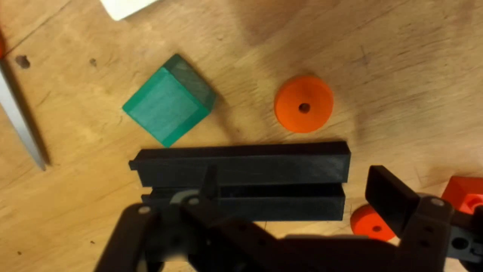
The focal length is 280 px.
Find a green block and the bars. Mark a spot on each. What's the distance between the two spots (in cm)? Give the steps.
Green block: at (169, 102), depth ≈ 15.4 cm
Bars: at (283, 168), depth ≈ 18.6 cm
Difference in the image plane ≈ 7.9 cm
Depth difference = 18.6 - 15.4 = 3.2 cm
Straight-line distance = sqrt(difference in the image plane^2 + depth difference^2) = sqrt(7.9^2 + 3.2^2) = 8.5 cm
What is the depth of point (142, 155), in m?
0.199
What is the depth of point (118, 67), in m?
0.176
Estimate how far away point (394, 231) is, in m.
0.133
